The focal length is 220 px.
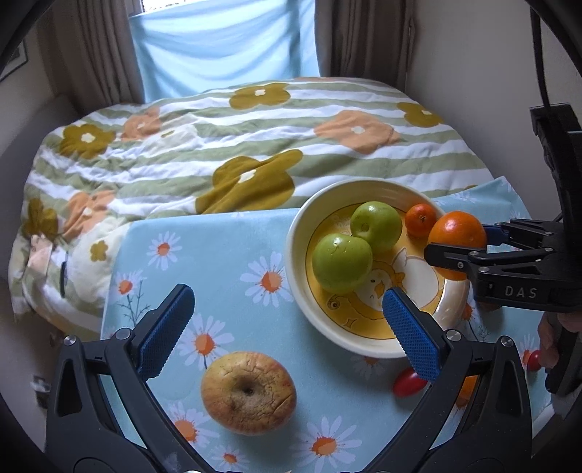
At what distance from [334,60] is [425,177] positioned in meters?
1.00

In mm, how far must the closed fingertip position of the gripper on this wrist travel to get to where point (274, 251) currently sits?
116

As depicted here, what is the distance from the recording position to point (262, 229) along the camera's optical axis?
0.867 feet

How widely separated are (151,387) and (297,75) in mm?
1567

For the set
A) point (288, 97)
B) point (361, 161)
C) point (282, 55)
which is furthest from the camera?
point (282, 55)

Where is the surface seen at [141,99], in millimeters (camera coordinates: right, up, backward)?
(-961, 797, -1057)

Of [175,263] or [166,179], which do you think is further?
[166,179]

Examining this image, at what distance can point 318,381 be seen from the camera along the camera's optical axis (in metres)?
0.16

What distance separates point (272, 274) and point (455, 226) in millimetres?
181

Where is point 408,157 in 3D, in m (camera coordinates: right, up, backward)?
(0.368, 0.200, -0.606)

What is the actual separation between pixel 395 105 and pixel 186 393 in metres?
1.13

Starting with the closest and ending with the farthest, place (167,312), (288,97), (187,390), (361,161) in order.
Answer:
1. (167,312)
2. (187,390)
3. (361,161)
4. (288,97)

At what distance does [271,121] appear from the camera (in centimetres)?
73.8

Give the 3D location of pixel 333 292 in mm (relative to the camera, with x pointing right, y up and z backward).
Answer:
(39, -63, -192)

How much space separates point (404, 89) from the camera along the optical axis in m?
1.10

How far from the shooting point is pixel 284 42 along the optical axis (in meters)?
1.03

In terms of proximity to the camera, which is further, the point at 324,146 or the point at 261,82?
the point at 261,82

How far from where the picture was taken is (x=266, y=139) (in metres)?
0.68

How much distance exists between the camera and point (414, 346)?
0.07m

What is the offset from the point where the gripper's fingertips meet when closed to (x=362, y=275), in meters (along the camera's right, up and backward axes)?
(0.062, -0.011, -0.050)

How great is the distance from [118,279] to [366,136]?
0.73m

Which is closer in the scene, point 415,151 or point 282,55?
point 415,151

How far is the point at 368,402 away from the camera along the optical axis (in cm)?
14.6

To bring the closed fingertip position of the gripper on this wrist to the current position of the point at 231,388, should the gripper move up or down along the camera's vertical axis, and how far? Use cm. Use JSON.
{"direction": "down", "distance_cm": 7.8}

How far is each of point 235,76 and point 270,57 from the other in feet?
0.81

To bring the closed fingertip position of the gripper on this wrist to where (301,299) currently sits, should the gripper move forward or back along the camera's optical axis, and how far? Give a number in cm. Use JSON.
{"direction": "forward", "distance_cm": 4.7}

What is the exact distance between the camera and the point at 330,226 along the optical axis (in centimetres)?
25.2
